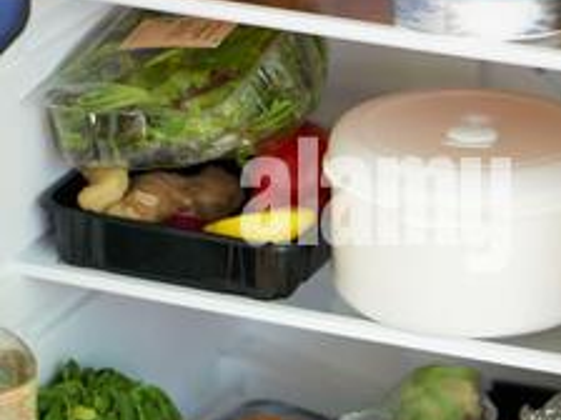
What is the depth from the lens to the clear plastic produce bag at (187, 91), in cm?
226.2
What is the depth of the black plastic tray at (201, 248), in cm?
226.8
